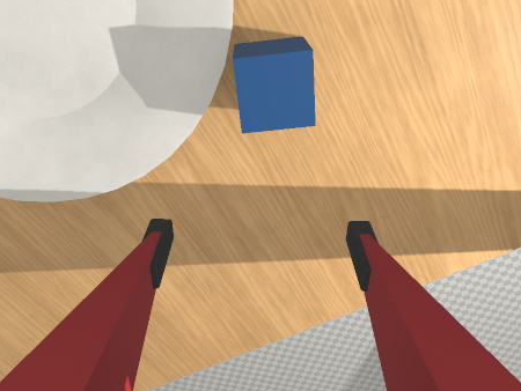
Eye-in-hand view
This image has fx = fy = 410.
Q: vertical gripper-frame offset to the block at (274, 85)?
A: up 1.6 inches
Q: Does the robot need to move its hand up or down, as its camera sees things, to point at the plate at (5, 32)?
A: up
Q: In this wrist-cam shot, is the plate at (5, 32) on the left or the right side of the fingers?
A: left
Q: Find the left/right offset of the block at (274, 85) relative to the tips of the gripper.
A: right 0.3 inches
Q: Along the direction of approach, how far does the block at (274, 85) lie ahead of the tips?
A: about 3.1 inches
